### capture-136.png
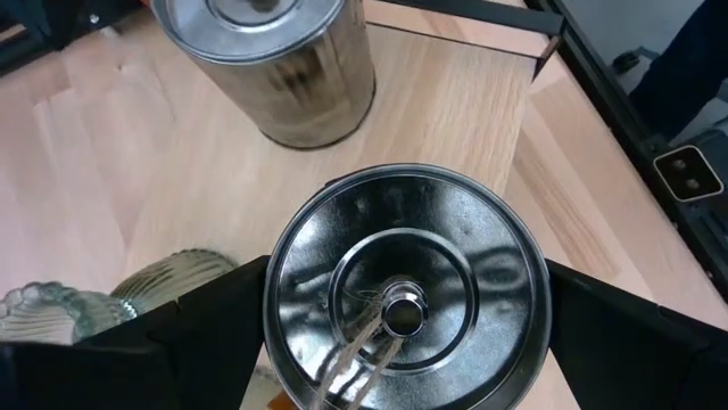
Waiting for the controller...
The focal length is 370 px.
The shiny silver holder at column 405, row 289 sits 2cm from the gripper's fingertips.
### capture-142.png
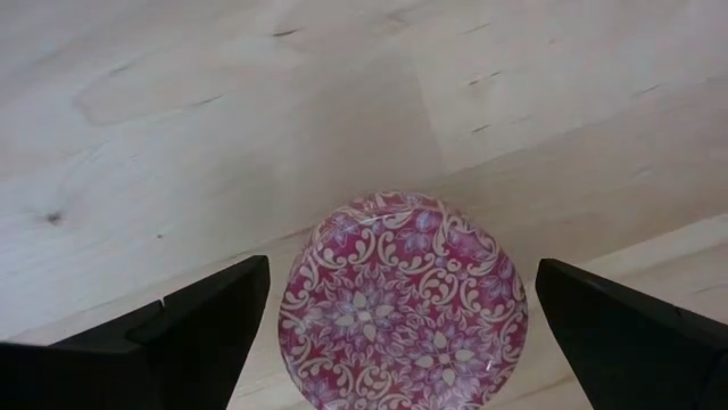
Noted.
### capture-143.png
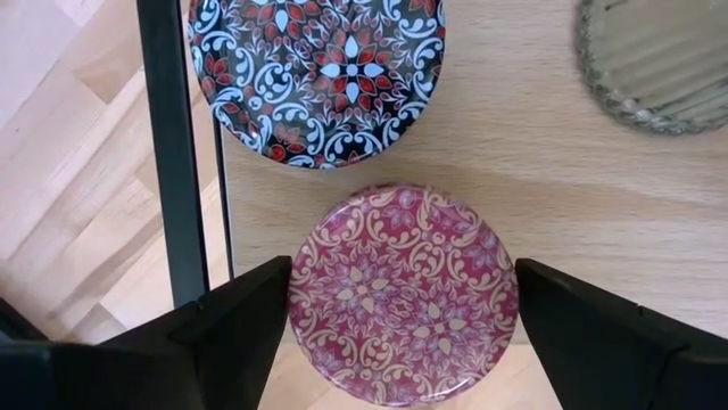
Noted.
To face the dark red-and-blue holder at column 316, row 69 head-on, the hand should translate 2cm to the left and 6cm up.
